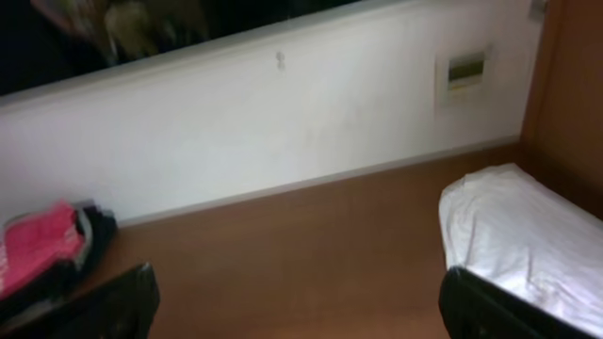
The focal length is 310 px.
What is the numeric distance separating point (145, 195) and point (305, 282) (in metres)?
0.53

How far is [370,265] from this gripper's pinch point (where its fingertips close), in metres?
0.51

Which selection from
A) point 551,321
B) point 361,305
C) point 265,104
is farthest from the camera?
point 265,104

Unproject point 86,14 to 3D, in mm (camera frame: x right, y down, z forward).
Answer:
(-435, -315, 619)

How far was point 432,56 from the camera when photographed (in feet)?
2.23

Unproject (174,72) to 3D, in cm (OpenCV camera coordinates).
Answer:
(-27.4, -21.1, 67.2)

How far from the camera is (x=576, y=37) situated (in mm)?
600

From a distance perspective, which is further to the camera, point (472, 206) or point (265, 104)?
point (265, 104)

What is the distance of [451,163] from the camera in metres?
0.76

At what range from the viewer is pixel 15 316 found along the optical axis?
0.64m

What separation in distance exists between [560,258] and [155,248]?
0.81 metres

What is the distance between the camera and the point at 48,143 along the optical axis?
0.74 m

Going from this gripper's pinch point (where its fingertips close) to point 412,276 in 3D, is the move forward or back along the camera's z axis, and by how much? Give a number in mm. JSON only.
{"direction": "forward", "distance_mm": 434}

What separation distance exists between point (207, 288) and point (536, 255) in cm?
58.9

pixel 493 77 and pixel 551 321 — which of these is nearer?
pixel 551 321

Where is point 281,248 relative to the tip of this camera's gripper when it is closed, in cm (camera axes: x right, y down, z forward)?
(-3.7, 13.6, 55.9)

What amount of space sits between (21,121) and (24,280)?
1.181 feet

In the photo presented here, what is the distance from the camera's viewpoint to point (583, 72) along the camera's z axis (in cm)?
59.9

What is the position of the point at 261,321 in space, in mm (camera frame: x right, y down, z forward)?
(-64, 263, 522)

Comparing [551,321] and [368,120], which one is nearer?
[551,321]

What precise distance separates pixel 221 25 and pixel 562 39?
711 mm

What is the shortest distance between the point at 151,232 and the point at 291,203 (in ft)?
1.25

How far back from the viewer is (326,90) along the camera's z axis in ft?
2.33

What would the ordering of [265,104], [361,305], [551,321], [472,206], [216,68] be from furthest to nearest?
[265,104] > [216,68] > [472,206] > [361,305] > [551,321]

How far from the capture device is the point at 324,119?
74.9 cm

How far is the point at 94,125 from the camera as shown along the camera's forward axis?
0.72m

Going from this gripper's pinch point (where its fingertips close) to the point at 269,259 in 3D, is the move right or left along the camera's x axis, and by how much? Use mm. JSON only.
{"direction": "left", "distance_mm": 59}
